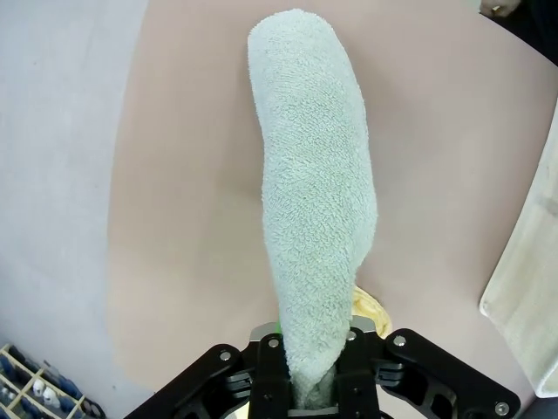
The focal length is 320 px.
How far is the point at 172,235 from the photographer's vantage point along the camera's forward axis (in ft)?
1.03

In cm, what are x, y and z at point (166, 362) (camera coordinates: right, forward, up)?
(-15.2, 38.4, -20.5)

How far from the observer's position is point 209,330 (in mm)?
350

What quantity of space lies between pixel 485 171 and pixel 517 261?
0.10 m

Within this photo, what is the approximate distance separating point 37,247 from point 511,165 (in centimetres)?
209.0

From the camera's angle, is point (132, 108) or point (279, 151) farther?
point (132, 108)

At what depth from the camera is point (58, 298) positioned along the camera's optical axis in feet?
5.30

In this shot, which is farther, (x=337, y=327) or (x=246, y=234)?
(x=246, y=234)

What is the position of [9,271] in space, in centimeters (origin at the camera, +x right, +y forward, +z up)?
(-191.4, 163.6, -41.5)

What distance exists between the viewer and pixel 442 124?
0.24m

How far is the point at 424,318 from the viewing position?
310 mm

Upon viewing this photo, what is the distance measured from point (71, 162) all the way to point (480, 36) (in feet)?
5.16

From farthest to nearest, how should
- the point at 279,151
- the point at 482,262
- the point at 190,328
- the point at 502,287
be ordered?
the point at 190,328
the point at 482,262
the point at 502,287
the point at 279,151

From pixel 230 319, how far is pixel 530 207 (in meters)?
0.34

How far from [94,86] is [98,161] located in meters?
0.33

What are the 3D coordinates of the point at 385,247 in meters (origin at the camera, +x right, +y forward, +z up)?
(0.103, 0.288, -0.032)

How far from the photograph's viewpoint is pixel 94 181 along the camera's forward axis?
128.1 centimetres

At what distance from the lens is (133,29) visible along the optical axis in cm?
103.0

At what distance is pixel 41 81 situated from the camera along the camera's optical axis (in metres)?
1.14

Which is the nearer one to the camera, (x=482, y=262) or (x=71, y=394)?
(x=482, y=262)

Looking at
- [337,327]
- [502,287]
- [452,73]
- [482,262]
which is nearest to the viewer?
[337,327]

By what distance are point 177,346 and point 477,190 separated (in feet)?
1.27

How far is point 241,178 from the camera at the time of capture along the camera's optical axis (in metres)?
0.28
